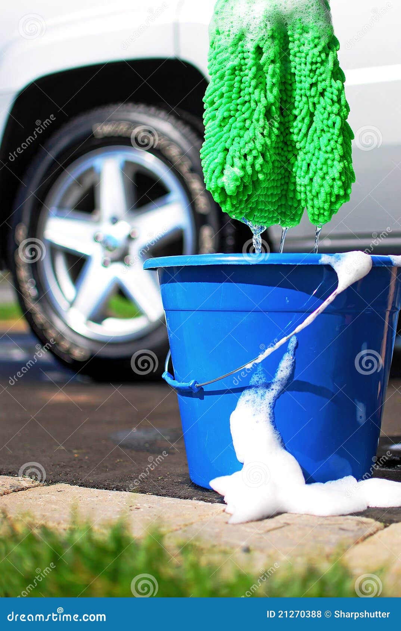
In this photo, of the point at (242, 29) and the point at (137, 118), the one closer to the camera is the point at (242, 29).
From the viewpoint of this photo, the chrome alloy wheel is 2.6 metres away.
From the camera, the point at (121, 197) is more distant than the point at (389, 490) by 0.7 metres.
